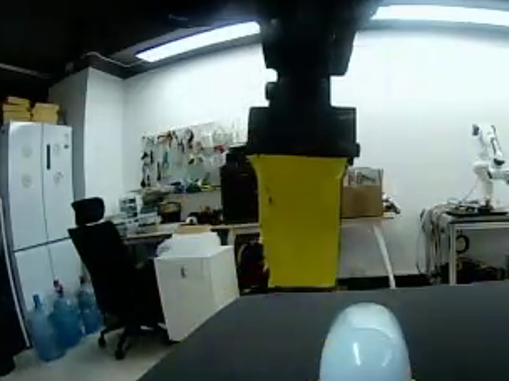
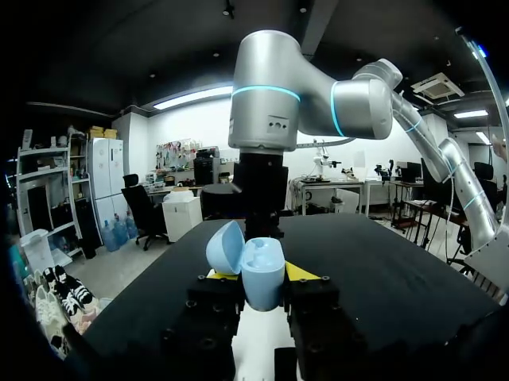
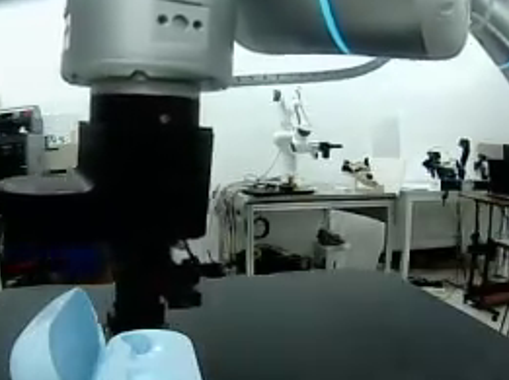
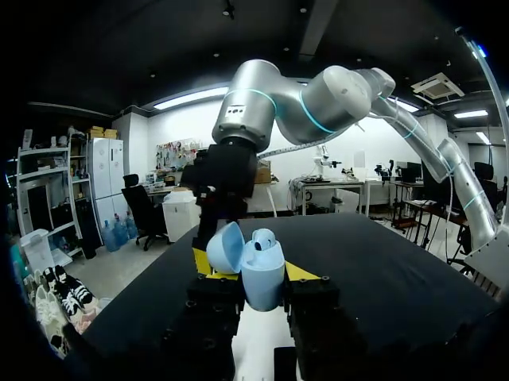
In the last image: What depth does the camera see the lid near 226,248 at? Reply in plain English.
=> Somewhere near 9 centimeters.
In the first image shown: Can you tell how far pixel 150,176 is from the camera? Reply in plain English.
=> Maybe 377 centimeters.
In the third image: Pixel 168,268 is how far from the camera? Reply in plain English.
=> Maybe 20 centimeters.
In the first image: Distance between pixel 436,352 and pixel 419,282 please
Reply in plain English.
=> Close to 284 centimeters.
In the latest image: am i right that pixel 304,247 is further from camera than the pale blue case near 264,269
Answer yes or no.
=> Yes
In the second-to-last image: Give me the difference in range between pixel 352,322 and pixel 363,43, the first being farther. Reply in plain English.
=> Roughly 28 centimeters farther from the camera.
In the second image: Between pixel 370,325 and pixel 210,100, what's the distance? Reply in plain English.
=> Roughly 377 centimeters.
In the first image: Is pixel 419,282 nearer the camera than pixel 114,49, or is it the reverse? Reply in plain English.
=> Pixel 419,282, it seems.
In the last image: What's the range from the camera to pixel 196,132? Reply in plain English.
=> Maybe 300 centimeters.
